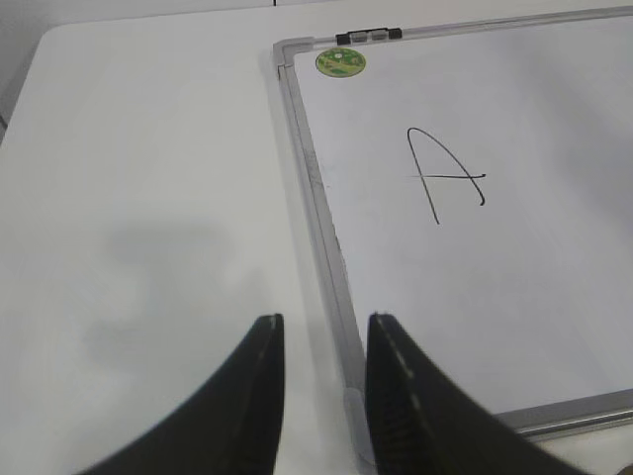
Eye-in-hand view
Am I right that the spot at x=19, y=77 is closer to the camera than the spot at x=442, y=407, or not? (Y/N) -> N
How far does the spot at x=302, y=307 lie from the point of view of this shot? Report lengths in m. -> 0.377m
How far is the spot at x=32, y=409 from where the picture was taken? Report lengths in m. -> 0.329m
